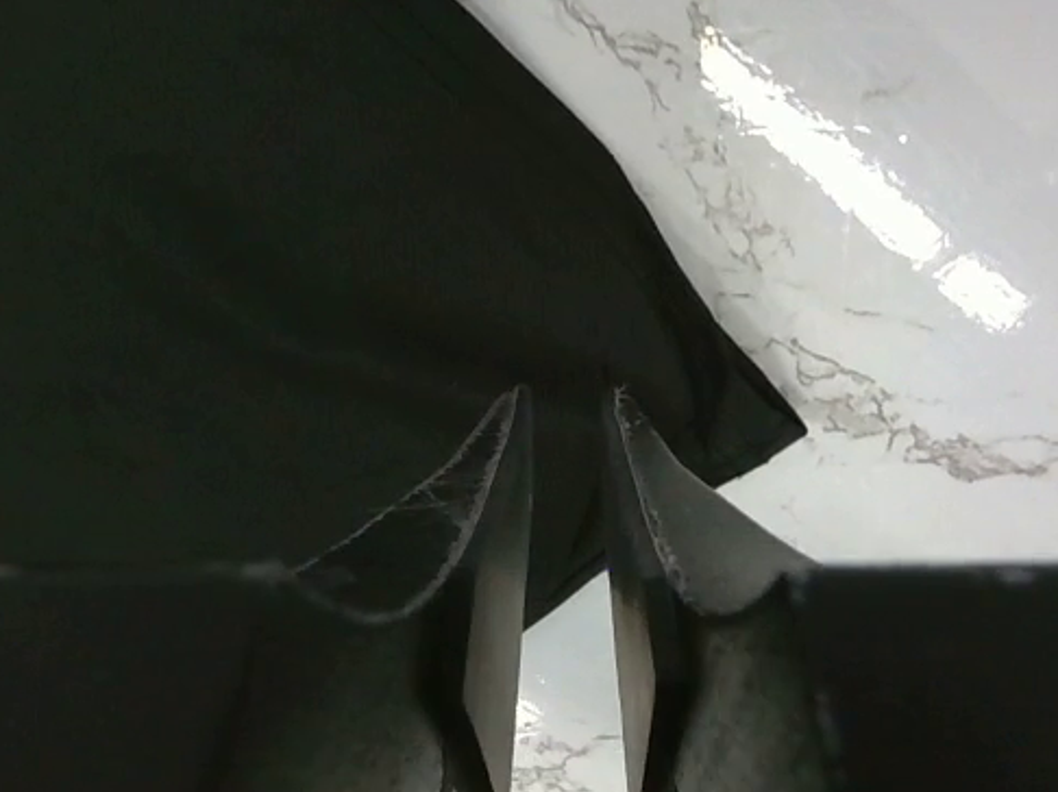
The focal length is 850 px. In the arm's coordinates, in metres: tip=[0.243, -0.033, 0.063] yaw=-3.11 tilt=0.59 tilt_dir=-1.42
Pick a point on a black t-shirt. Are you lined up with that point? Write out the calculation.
Black t-shirt: pixel (238, 218)
Where the gripper would land: (584, 322)
Error right in the image ≈ -0.080 m
Error up in the image ≈ 0.025 m
Image right, in the arm's axes = (cos(yaw), sin(yaw)) = (cos(-3.11), sin(-3.11)) = (-1.000, -0.032)
Image up, in the arm's axes = (-sin(yaw), cos(yaw)) = (0.032, -1.000)
Move = error right × image right + error up × image up = -0.080 × (-1.000, -0.032) + 0.025 × (0.032, -1.000) = (0.081, -0.022) m
Goal = tip + move = (0.243, -0.033) + (0.081, -0.022) = (0.324, -0.055) m
Distance to move = √(0.081² + (-0.022)²) = 0.084 m
Lined up (within 0.02 m)? 0.084 ≥ 0.02, so no
